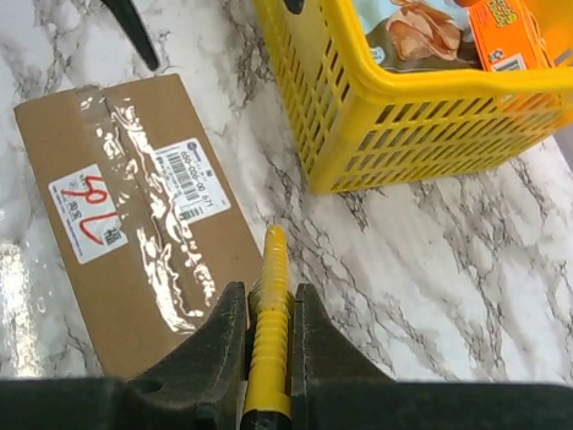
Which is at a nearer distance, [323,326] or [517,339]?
[323,326]

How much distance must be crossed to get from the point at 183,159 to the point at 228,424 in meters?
0.365

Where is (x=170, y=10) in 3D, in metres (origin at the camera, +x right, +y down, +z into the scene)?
(-0.146, -0.257, 0.615)

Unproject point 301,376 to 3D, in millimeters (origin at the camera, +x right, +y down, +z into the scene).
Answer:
(3, 28, 81)

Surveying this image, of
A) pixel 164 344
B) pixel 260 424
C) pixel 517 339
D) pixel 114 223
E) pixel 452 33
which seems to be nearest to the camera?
pixel 260 424

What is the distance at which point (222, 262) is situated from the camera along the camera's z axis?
39.4cm

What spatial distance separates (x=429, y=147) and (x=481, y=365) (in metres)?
0.240

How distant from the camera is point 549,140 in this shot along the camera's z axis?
661mm

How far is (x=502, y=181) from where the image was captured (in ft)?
2.010

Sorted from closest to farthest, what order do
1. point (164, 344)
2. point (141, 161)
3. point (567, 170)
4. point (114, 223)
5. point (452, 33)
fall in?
point (164, 344)
point (114, 223)
point (141, 161)
point (452, 33)
point (567, 170)

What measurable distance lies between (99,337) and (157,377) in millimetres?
300

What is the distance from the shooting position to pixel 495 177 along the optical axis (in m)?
0.614

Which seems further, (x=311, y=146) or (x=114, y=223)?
(x=311, y=146)

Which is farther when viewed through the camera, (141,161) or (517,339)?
(517,339)

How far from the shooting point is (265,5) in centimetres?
56.7

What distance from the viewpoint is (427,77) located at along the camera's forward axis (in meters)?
0.320

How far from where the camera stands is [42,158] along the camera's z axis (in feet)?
1.305

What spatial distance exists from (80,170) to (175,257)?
0.108 metres

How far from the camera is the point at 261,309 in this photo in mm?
126

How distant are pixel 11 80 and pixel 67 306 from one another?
0.871 feet

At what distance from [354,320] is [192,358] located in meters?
0.423

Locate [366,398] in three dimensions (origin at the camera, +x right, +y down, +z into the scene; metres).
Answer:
(0.006, 0.014, 0.036)

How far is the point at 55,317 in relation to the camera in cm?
43.9
